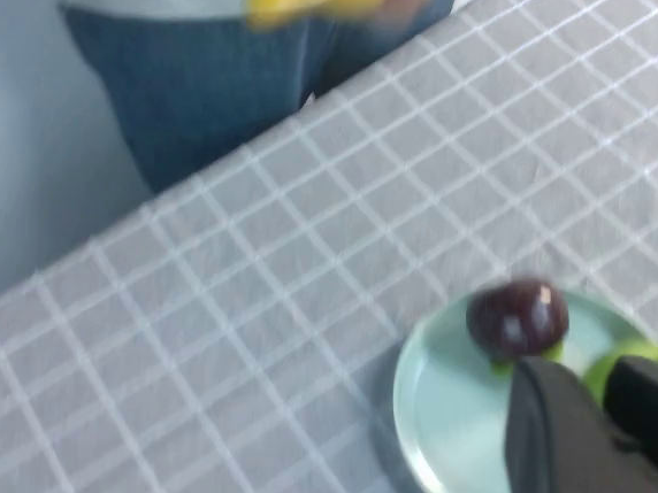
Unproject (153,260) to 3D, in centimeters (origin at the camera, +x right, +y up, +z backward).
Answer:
(-13.4, -1.1, -53.2)

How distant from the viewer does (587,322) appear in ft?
1.65

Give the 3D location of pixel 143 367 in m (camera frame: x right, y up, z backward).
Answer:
(-0.131, -0.085, -0.488)

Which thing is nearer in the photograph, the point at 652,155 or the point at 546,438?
the point at 546,438

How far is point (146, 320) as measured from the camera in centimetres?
50.7

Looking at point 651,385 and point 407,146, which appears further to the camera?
point 407,146

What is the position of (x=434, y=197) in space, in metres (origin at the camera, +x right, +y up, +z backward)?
(0.084, 0.040, -0.563)

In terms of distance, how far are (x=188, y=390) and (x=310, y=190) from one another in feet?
0.62

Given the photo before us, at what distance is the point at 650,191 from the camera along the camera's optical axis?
566 millimetres

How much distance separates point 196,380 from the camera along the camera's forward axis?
48.3 cm

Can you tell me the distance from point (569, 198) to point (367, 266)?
0.17 m

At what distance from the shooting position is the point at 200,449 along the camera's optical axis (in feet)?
1.50

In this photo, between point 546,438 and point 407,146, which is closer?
point 546,438

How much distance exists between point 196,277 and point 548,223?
275mm

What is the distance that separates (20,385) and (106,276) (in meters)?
0.10

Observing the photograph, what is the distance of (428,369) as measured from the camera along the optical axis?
48.2cm

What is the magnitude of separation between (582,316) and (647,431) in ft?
1.42

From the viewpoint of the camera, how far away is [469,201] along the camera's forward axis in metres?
0.56

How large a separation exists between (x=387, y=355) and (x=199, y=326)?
5.40 inches

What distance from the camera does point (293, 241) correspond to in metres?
0.54

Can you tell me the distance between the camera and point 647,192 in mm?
566
